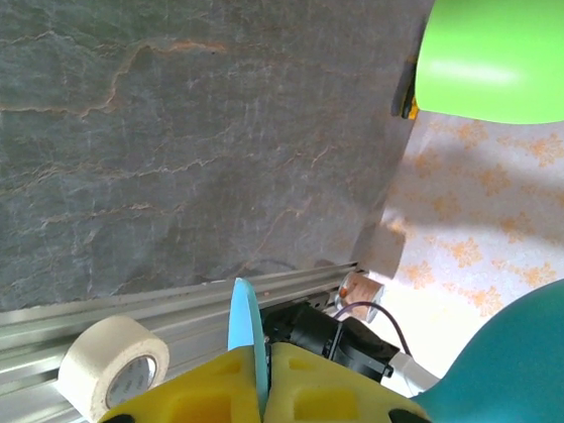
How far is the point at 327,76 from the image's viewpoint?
1.400 ft

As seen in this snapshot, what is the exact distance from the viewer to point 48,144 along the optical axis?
20.5 cm

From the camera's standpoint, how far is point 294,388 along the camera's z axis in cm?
7.0

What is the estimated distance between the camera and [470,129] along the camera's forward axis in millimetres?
760

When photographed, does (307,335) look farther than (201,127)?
Yes

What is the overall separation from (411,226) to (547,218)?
0.227m

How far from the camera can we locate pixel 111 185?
0.246 m

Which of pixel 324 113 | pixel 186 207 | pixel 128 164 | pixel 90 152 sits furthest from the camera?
pixel 324 113

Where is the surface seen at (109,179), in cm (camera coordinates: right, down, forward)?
(-10.7, -2.0, 24.3)

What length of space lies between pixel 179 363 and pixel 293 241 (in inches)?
7.65

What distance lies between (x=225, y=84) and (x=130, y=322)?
0.191 meters

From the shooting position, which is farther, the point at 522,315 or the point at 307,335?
the point at 307,335

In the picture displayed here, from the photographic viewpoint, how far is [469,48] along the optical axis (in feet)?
0.680

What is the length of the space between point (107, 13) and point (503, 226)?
72.7 cm

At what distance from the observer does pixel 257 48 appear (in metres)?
0.320

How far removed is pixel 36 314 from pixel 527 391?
0.250m

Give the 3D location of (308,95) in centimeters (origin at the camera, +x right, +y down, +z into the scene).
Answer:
(2.7, -11.8, 40.8)

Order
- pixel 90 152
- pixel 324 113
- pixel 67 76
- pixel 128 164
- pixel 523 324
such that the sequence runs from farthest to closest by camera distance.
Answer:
1. pixel 324 113
2. pixel 128 164
3. pixel 90 152
4. pixel 67 76
5. pixel 523 324

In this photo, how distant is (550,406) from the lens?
3.81 inches

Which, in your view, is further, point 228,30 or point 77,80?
point 228,30

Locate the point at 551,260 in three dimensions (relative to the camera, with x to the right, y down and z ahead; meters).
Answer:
(0.461, 0.085, 0.689)

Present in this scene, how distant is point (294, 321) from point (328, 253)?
12.5cm

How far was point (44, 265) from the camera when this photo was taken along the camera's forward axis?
0.225 metres
